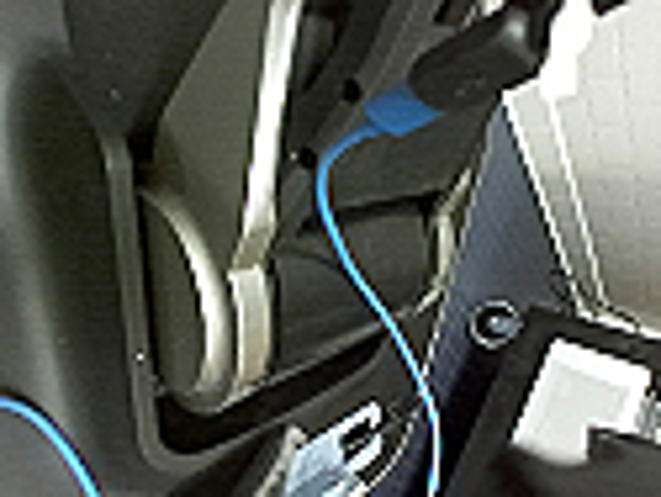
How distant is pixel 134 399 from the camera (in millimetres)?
232

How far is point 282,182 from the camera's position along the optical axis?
0.182 metres

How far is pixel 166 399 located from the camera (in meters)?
0.308

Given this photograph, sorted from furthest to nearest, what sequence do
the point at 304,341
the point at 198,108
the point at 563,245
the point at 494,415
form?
the point at 563,245
the point at 494,415
the point at 304,341
the point at 198,108

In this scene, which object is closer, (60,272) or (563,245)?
(60,272)

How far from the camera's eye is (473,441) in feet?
3.623

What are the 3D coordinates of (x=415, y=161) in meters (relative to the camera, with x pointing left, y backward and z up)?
(-0.042, -0.232, 0.043)

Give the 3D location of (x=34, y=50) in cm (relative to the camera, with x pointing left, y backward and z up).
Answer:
(13.1, -21.7, 8.8)

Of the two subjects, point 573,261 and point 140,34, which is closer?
point 140,34

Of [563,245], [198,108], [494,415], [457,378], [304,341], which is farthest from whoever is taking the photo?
[563,245]

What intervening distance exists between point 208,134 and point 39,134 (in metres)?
0.082

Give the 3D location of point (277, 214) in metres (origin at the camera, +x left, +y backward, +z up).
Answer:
(0.021, -0.190, 0.014)

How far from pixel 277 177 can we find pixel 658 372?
1150 millimetres

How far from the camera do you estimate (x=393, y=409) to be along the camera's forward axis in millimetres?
436

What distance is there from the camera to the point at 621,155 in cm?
119.6

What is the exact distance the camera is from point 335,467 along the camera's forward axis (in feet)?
1.222

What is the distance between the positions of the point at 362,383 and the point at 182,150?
0.267 meters

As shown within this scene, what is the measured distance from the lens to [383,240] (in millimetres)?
259

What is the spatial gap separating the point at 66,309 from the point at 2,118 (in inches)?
3.47

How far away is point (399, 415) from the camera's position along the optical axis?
1.434ft

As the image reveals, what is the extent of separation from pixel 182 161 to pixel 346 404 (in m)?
0.259

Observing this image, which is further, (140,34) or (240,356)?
(140,34)

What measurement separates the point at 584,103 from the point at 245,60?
1.160 m
